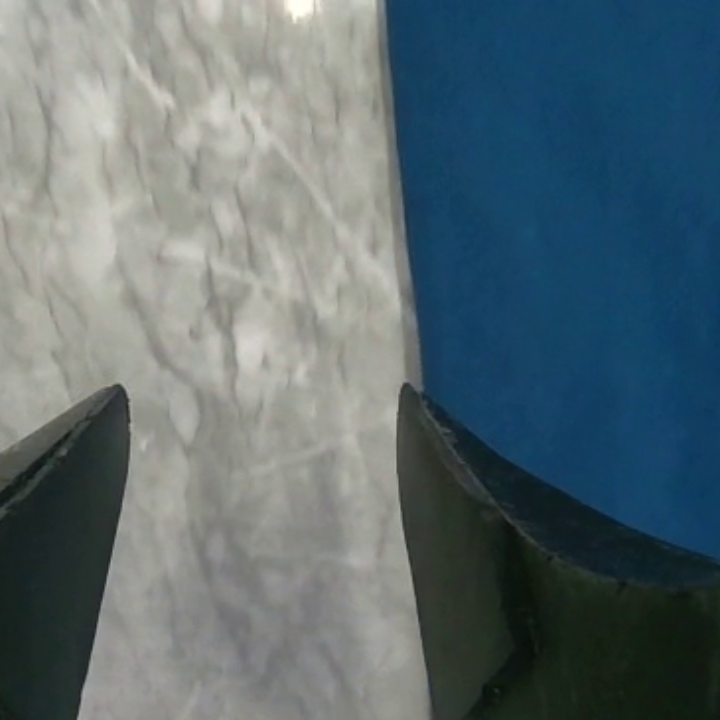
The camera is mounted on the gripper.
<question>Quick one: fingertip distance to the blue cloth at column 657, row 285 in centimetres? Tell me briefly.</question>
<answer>roughly 12.0 cm</answer>
